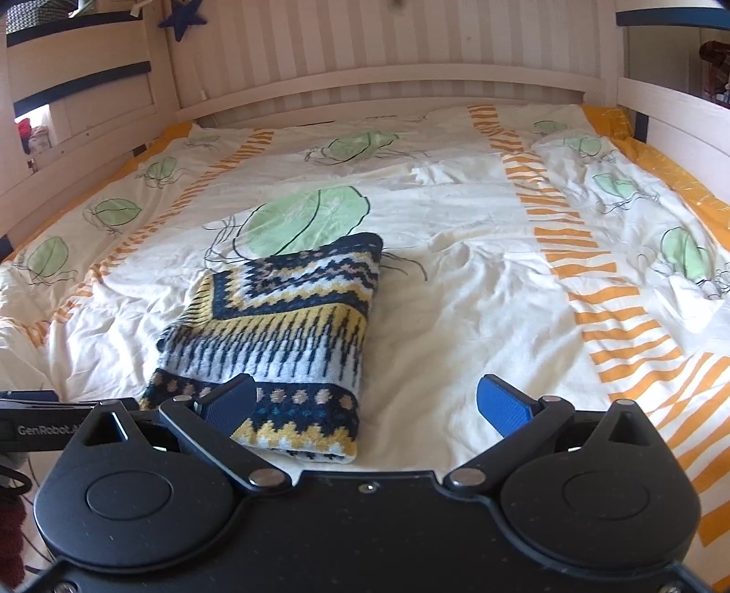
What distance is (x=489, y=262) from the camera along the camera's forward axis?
0.400 metres

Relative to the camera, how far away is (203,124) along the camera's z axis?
128.2 cm

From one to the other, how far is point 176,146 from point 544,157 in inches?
47.48

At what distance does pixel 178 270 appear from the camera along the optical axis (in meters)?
0.495

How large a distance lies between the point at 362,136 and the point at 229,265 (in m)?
0.704

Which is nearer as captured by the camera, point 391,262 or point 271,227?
point 391,262

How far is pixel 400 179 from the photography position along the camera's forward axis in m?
0.653

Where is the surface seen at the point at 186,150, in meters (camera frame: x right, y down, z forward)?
(-0.635, -0.517, 0.980)

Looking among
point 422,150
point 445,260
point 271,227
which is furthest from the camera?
point 422,150

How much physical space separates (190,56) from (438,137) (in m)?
1.197

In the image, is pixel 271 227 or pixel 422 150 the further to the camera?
pixel 422 150

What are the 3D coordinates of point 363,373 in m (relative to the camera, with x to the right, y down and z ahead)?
(-0.005, 0.062, 0.282)

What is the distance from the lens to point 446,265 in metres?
0.397

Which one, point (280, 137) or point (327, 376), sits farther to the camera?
point (280, 137)

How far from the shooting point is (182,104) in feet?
4.044

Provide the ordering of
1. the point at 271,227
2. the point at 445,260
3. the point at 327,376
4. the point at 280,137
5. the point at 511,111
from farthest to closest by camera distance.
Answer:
the point at 280,137
the point at 511,111
the point at 271,227
the point at 445,260
the point at 327,376

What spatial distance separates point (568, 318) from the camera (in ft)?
0.994

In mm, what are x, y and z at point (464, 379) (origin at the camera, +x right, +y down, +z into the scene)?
(77, 65, 266)

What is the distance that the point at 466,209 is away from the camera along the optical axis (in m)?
0.520

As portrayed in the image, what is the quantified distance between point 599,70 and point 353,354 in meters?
1.455

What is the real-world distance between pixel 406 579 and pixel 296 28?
1.503 metres

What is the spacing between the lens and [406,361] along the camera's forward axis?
0.951 ft

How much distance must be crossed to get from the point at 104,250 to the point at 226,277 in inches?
20.56
